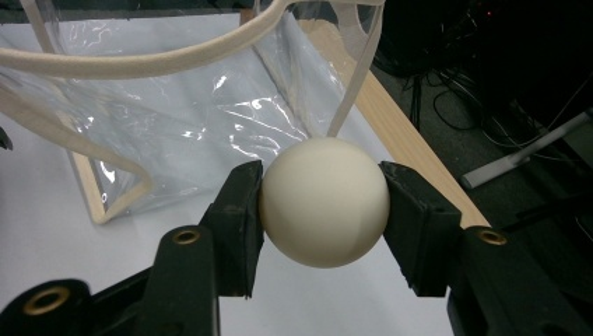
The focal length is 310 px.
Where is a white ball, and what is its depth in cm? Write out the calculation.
Location: (323, 196)
Endpoints: (260, 202), (388, 202)
Size in pixels = 388 - 260 = 128 px
Real size ~ 3.7 cm
Depth = focal length * real size / size in pixels = 310 * 3.7 / 128 = 9.0 cm
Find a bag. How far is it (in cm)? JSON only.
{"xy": [175, 95], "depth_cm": 35.5}
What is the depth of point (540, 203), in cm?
135.9
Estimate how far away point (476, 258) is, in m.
0.062
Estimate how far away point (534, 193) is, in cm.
138.5
